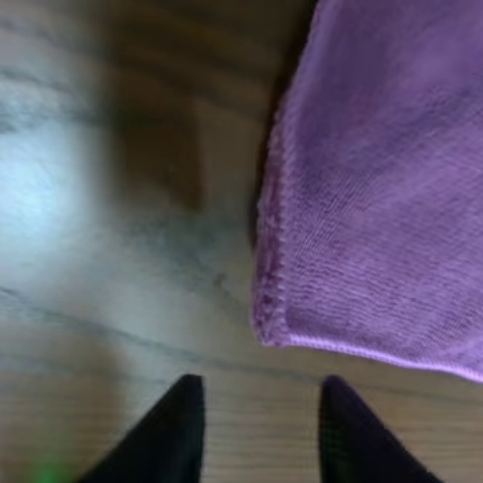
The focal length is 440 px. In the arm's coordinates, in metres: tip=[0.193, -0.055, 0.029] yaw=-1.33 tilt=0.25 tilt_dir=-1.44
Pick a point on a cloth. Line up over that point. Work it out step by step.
Cloth: pixel (471, 222)
Spot straight below the gripper: (220, 288)
Offset right in the image ≈ 0.080 m
Offset up in the image ≈ 0.016 m
Image right, in the arm's axes = (cos(yaw), sin(yaw)) = (cos(-1.33), sin(-1.33)) = (0.238, -0.971)
Image up, in the arm's axes = (-sin(yaw), cos(yaw)) = (0.971, 0.238)
Move = offset right × image right + offset up × image up = 0.080 × (0.238, -0.971) + 0.016 × (0.971, 0.238) = (0.035, -0.074) m
Target = tip + move = (0.193, -0.055) + (0.035, -0.074) = (0.228, -0.129) m
Length of the move = √(0.035² + (-0.074)²) = 0.082 m
Lined up before the move (within 0.02 m)? 0.082 ≥ 0.02, so no
